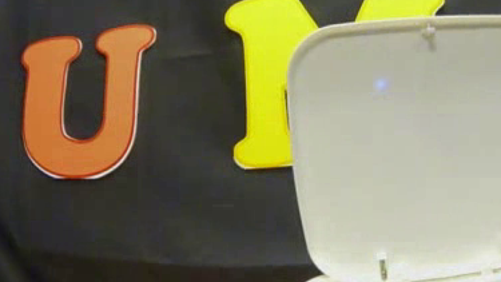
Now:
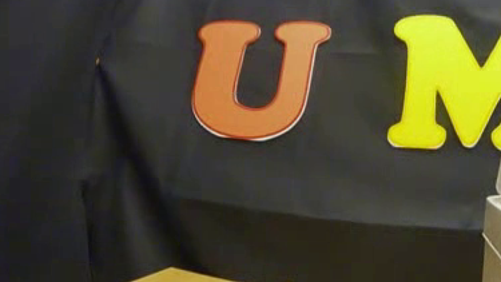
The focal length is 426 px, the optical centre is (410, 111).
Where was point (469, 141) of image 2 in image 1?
hidden
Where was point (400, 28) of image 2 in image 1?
[232, 17]
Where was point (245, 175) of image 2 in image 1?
[88, 221]
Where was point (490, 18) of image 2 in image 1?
out of view
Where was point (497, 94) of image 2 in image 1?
hidden
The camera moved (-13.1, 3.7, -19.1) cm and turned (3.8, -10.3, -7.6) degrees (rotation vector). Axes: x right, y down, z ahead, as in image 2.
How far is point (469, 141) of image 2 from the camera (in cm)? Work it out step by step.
In image 1: hidden, so can't triangulate
Depth ≈ 84.6 cm
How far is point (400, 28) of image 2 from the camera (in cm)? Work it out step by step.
In image 1: (232, 17)
Lens distortion: too large to triangulate
Depth ≈ 90.6 cm
